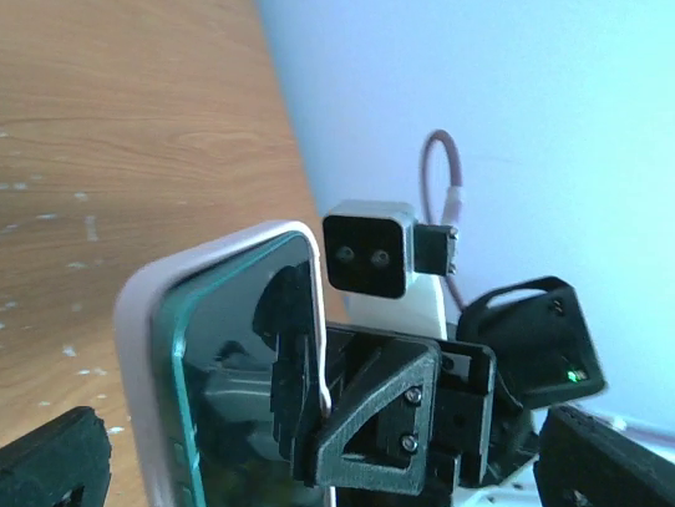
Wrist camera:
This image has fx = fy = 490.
**Tell me which of the spot at pixel (245, 148) and the spot at pixel (65, 42) is more distant from the lens.
A) the spot at pixel (65, 42) B) the spot at pixel (245, 148)**
B

**how far is the spot at pixel (619, 375) from the spot at pixel (659, 128) in real life
A) 33.2 cm B) 110.7 cm C) 202.2 cm D) 60.6 cm**
A

**Let me know whether the spot at pixel (45, 126) is farther from the camera than 67 cm.
A) Yes B) No**
B

**Can you estimate how far the spot at pixel (254, 365) is from the spot at pixel (572, 132)?
A) 44.1 cm B) 141.5 cm C) 95.9 cm D) 65.0 cm**
D

